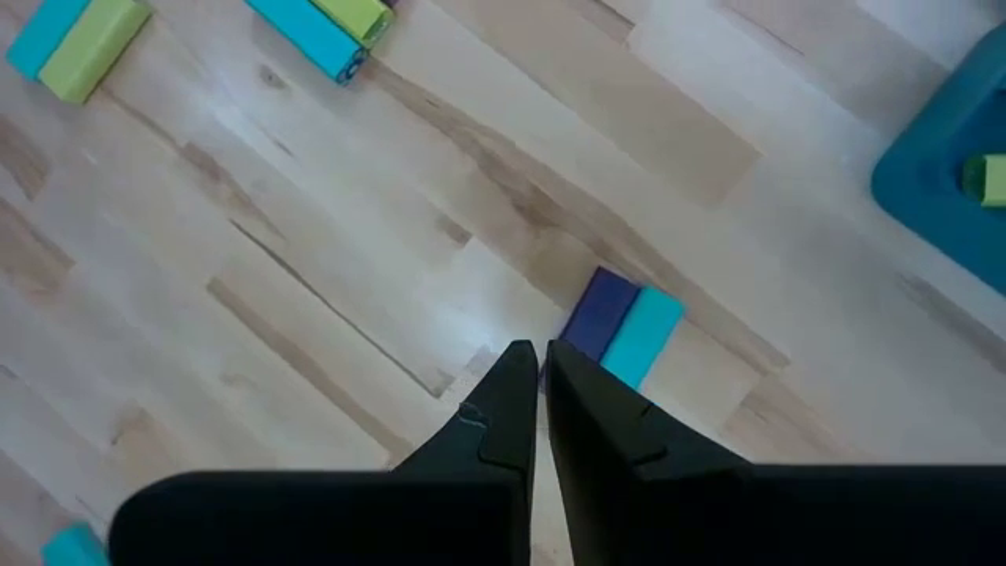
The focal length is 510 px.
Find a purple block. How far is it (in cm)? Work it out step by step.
Pixel: (591, 327)
Edge pixels: (579, 303), (620, 326)
Apparent span = sqrt((620 - 579)^2 + (326 - 303)^2) = 47 px
Actual span: about 2.5 cm
Distance from the camera = focal length * actual span / apparent span = 510 * 2.5 / 47 = 27.1 cm
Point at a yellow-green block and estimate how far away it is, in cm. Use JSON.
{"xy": [71, 57], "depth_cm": 30.4}
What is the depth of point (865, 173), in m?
0.264
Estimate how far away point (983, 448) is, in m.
0.262
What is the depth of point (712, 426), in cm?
27.9
